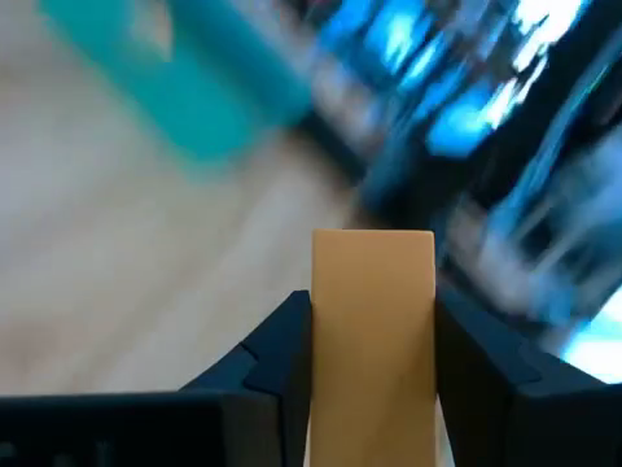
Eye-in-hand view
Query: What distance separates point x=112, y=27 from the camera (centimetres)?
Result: That's 28 centimetres.
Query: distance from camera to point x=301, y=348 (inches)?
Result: The camera is 3 inches from point x=301, y=348.
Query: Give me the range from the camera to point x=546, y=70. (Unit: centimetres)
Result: Roughly 35 centimetres.
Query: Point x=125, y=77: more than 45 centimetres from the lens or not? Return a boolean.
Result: false
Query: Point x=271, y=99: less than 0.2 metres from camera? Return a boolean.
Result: false
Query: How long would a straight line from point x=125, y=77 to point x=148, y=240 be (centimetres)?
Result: About 12 centimetres.
